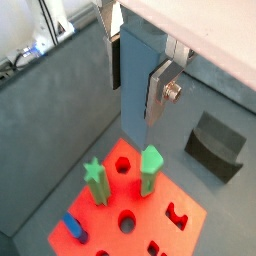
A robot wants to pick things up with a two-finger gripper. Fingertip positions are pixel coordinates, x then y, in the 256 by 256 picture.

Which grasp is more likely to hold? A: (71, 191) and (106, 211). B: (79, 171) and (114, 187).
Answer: B

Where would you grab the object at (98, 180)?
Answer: [[82, 189], [110, 170]]

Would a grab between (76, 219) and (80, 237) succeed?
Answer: No

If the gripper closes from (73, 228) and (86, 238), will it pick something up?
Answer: No

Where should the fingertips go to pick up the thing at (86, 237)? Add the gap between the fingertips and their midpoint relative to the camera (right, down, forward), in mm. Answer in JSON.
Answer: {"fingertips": [[69, 241], [83, 217]], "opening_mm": 38, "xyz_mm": [-91, 142, 294]}

